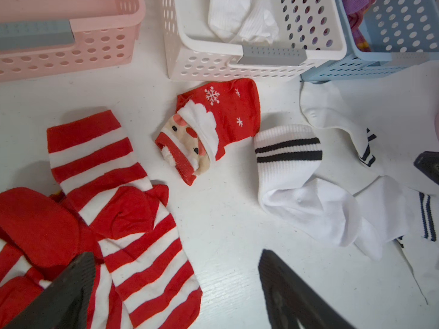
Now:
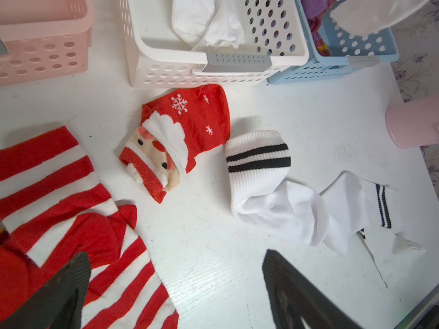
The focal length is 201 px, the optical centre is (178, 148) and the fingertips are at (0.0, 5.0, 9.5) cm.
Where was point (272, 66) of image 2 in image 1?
[307, 60]
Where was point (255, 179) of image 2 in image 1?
[284, 170]
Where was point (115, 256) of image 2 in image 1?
[149, 226]
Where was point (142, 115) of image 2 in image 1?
[177, 104]
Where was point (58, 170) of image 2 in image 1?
[104, 147]
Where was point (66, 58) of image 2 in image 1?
[116, 50]
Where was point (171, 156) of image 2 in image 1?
[203, 143]
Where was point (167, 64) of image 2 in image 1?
[204, 56]
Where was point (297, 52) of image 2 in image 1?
[334, 47]
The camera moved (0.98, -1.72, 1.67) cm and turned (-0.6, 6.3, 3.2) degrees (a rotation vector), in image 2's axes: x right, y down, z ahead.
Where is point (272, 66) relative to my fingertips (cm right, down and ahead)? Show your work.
Same point in image 1: (307, 60)
Lens distortion: small, but non-square pixels can throw off triangulation
Estimated depth ≈ 21.8 cm
Right of the camera ≈ 10.3 cm
Down from the camera ≈ -8.4 cm
Offset = (right, down, depth) − fingertips = (10.3, -8.4, 21.8) − (0.0, 5.0, 9.5) = (10.3, -13.4, 12.3) cm
If I closed now, would that point be between the fingertips? no
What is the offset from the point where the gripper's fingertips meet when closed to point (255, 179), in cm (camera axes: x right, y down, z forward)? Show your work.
Same point in image 1: (284, 170)
Lens distortion: small
With the camera's turn undone = (284, 170) rotated by (0.6, -6.3, -3.2) degrees = (258, 162)
Parallax in y = 162 − 179 = -17 px
Pixels from centre = 162 − 148 = 14 px
Depth = (focal length × move down − pixels from centre × move ahead) ÷ parallax = (201 × (-1.72) − 14 × 1.67) ÷ (-17) = (-345.72 − 23.38) ÷ (-17) = -369.1 ÷ (-17) = 21.7 cm
Right of the camera ≈ 8.4 cm
Down from the camera ≈ 3.2 cm
Offset = (right, down, depth) − fingertips = (8.4, 3.2, 21.7) − (0.0, 5.0, 9.5) = (8.4, -1.8, 12.2) cm
If I closed now, would that point be between the fingertips? no
